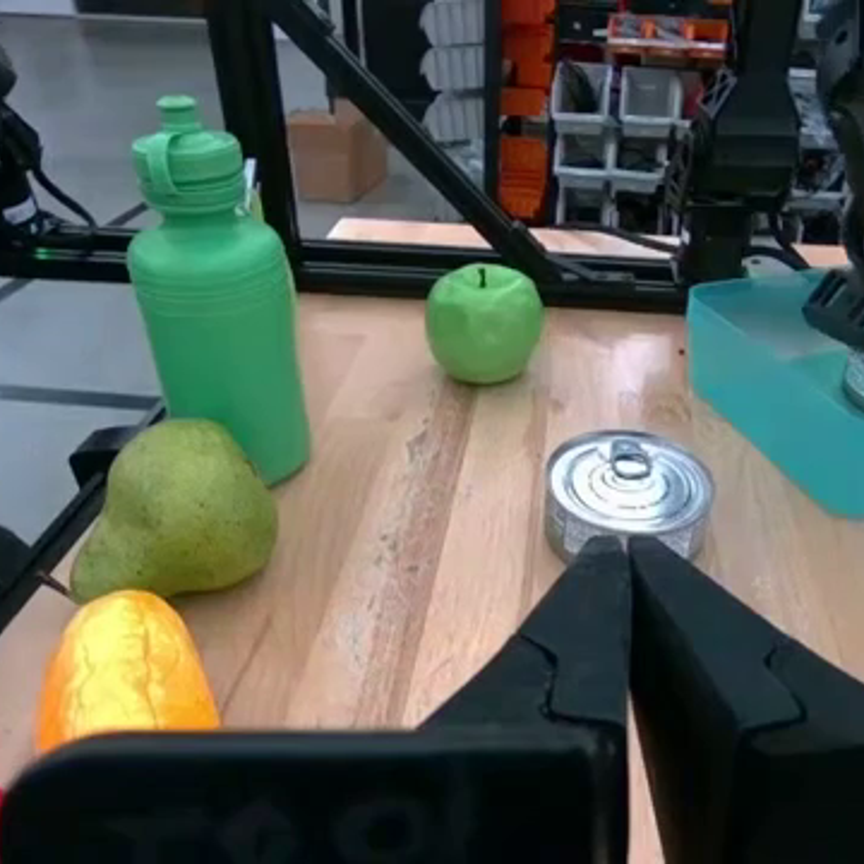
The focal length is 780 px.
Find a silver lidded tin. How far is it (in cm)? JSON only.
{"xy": [627, 490], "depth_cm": 38.9}
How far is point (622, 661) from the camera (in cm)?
6.9
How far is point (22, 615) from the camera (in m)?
0.345
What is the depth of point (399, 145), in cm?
57.7
